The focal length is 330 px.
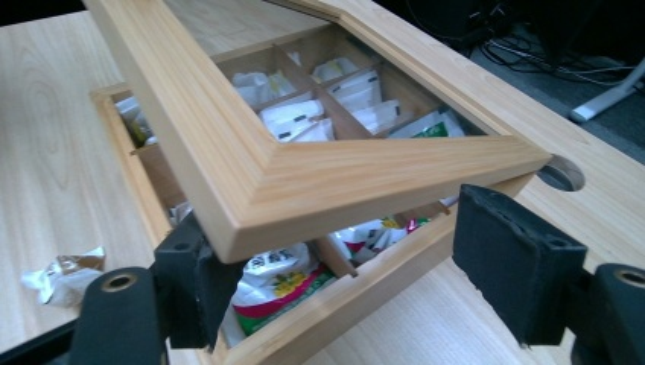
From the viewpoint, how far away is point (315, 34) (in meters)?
0.312

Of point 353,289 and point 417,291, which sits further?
point 417,291

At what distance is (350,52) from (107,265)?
272mm

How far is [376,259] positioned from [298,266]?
0.142ft

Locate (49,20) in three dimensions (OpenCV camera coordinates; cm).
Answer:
(-36.2, -21.7, 43.7)

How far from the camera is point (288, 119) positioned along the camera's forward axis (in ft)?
0.811

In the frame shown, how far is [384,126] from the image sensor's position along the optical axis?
288 millimetres

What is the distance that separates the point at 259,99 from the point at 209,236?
0.219 m

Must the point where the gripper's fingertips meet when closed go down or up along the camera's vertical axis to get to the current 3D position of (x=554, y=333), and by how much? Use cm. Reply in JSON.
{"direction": "down", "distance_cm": 2.4}

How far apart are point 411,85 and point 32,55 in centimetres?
43.9

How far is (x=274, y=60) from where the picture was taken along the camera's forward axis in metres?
0.301

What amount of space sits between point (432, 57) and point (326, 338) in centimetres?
38.7

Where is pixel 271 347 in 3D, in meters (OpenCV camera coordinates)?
(-0.022, 0.072, 0.144)

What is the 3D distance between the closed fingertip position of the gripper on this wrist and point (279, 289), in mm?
90

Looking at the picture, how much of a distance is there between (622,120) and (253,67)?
179.8cm

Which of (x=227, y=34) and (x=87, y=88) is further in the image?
(x=227, y=34)

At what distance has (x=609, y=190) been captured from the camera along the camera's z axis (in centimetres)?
31.0

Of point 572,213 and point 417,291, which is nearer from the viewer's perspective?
point 417,291

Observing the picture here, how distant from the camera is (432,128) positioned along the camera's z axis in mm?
246

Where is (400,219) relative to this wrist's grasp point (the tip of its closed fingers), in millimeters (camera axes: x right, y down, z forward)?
(43, 15, 102)

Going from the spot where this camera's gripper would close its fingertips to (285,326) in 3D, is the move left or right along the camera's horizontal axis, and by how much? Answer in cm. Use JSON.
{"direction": "left", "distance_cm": 2.5}

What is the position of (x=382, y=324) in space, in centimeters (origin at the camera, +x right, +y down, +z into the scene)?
(4.2, 9.6, 22.3)

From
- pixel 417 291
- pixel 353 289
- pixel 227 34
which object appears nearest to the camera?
pixel 353 289

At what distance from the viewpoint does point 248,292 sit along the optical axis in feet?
0.574

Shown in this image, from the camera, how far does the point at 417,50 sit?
1.462 feet

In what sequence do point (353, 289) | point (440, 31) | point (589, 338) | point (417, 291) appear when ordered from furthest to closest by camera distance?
point (440, 31), point (417, 291), point (353, 289), point (589, 338)

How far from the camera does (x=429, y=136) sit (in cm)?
24.5
